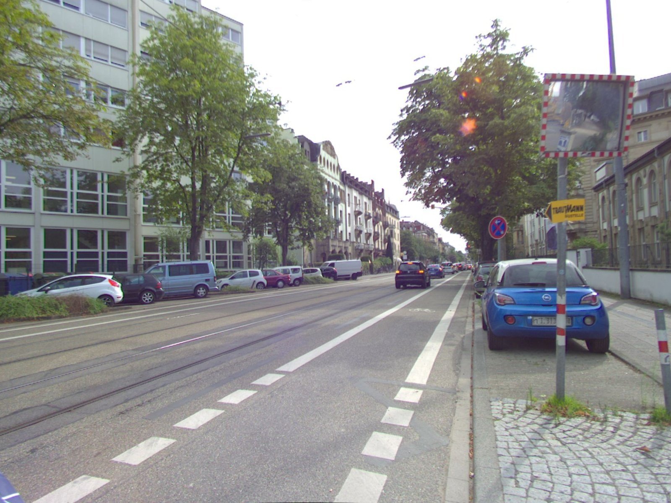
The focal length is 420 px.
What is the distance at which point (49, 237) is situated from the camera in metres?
24.4

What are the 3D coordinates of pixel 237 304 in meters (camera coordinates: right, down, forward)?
(-5.44, 2.82, 22.76)

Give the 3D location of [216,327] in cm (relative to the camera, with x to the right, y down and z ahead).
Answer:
(-359, 221, 1237)

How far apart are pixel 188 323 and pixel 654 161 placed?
30.2m

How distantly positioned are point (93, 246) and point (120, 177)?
5480 millimetres

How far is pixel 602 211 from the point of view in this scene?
130ft

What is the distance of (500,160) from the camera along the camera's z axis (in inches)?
535

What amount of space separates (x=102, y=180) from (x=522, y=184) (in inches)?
978

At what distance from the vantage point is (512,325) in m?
6.68

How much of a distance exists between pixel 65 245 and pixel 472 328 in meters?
28.9

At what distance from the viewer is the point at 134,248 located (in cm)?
2793

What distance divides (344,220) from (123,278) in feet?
161

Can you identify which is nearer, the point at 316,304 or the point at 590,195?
the point at 316,304

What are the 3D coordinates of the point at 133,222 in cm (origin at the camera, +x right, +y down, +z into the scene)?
(-1393, -195, 2796)

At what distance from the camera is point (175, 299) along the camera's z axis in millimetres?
21061

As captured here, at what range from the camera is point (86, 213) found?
29.9m

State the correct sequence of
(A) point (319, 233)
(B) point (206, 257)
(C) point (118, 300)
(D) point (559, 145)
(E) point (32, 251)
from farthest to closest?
1. (A) point (319, 233)
2. (B) point (206, 257)
3. (E) point (32, 251)
4. (C) point (118, 300)
5. (D) point (559, 145)

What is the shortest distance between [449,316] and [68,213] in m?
27.8

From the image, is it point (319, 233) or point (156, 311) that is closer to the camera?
point (156, 311)

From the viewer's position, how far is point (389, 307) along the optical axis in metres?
17.5

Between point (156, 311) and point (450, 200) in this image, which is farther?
point (450, 200)

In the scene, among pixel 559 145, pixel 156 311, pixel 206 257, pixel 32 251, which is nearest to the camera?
pixel 559 145

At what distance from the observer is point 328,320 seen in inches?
526
